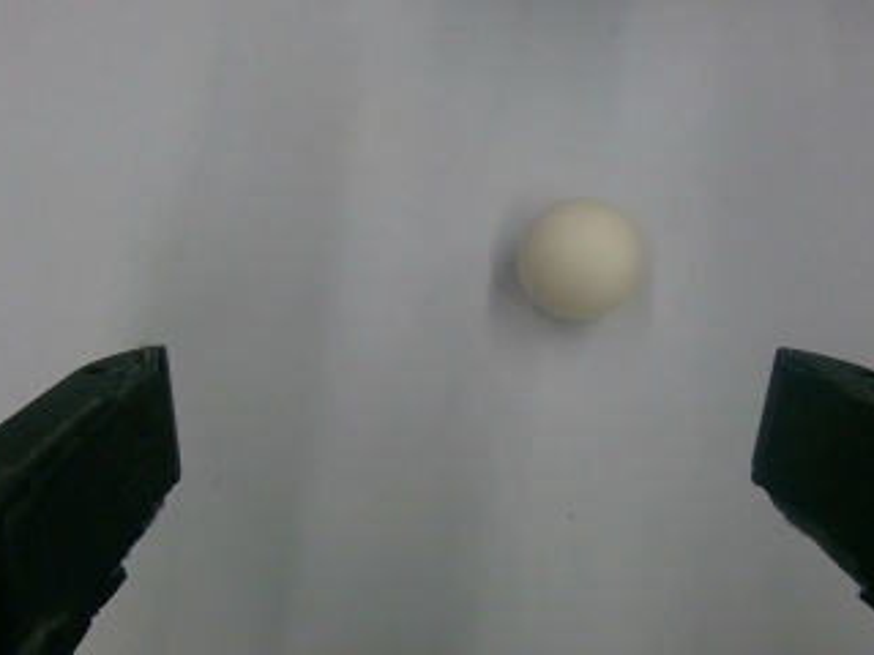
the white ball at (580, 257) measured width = 3.8 centimeters
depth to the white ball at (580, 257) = 17.9 centimeters
